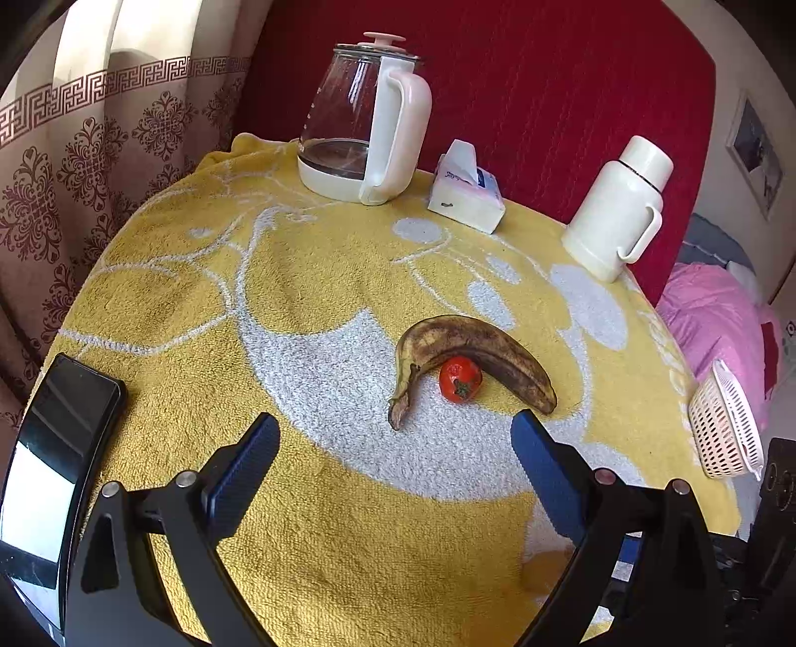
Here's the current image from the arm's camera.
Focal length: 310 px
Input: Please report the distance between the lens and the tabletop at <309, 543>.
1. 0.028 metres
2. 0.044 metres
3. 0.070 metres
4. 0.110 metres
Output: 4
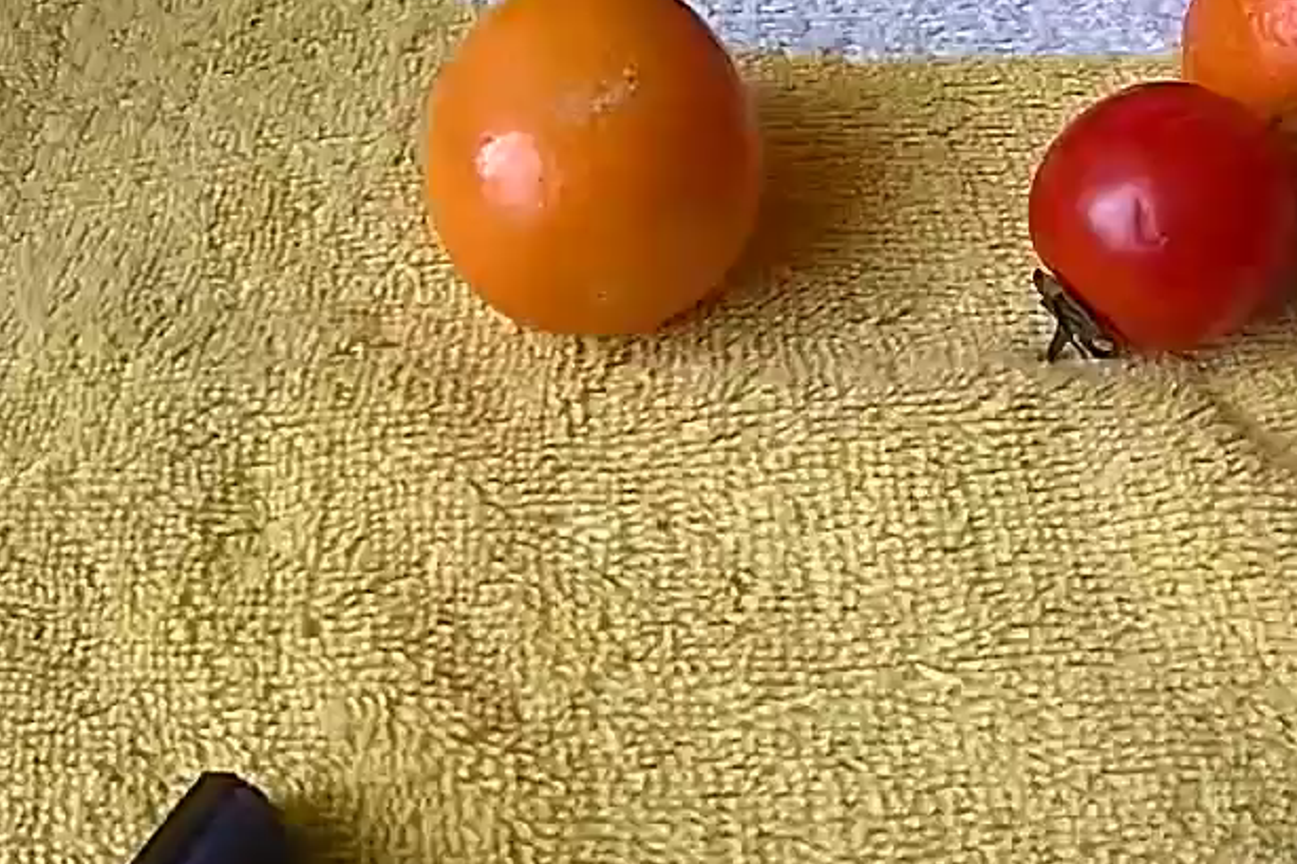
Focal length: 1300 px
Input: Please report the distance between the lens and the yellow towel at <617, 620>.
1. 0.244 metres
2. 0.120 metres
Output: 2
